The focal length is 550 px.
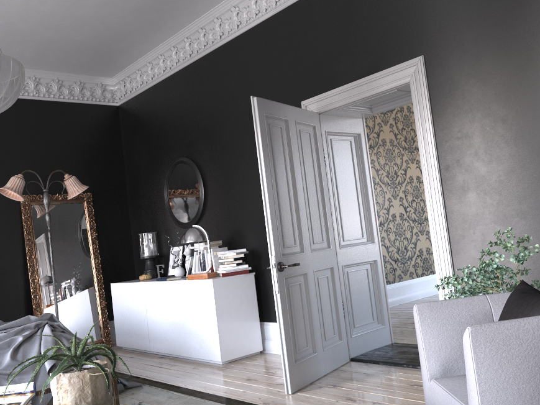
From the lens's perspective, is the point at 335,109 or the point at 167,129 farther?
the point at 167,129

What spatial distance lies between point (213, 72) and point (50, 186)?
290 cm

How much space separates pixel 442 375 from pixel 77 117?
265 inches

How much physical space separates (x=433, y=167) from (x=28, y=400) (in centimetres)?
328

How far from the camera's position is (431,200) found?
4417 millimetres

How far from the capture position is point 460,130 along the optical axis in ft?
13.8

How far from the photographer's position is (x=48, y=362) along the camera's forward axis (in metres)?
4.50

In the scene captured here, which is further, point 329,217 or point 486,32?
point 329,217

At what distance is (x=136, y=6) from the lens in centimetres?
600

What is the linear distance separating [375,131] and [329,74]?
371 centimetres

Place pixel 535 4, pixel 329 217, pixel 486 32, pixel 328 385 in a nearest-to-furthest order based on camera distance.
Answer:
pixel 535 4 → pixel 486 32 → pixel 328 385 → pixel 329 217

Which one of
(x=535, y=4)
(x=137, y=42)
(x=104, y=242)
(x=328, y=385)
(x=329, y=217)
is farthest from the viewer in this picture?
(x=104, y=242)

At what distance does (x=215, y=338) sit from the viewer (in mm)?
5615

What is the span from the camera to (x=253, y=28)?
5.97m

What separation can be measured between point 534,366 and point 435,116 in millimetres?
2672

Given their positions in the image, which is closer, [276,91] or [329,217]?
[329,217]

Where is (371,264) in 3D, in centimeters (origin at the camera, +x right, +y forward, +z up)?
(103, 564, -63)

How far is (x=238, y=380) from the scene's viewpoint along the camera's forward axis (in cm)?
491

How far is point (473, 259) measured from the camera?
13.7 feet

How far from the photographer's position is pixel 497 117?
3996 millimetres

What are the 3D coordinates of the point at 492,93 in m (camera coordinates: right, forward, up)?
(1.61, 4.02, 0.79)

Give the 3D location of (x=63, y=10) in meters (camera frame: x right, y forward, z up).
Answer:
(-2.21, 5.89, 2.05)

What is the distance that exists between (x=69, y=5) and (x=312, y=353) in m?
4.32
